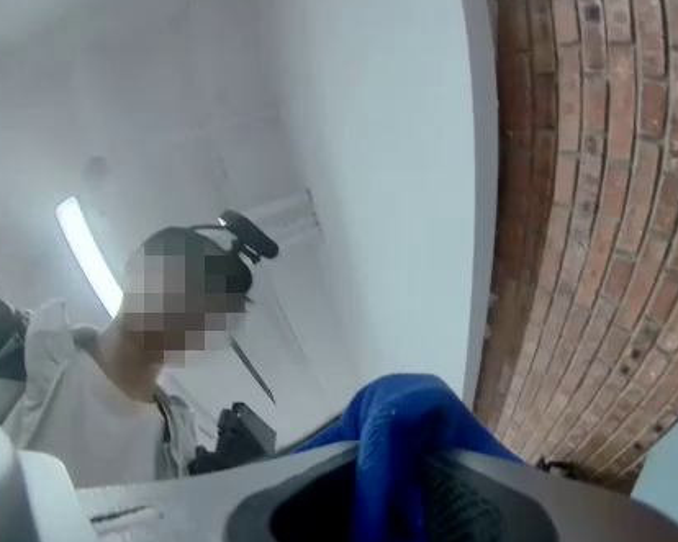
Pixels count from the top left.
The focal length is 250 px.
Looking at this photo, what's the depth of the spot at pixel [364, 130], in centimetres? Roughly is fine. Approx. 89 cm
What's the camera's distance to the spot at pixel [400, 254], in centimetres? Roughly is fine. Approx. 97 cm
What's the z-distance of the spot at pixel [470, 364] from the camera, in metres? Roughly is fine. Approx. 0.82 m
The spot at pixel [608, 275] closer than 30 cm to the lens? No
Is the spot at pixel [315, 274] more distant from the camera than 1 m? Yes
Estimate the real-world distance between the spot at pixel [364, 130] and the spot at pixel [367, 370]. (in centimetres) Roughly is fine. Approx. 191 cm
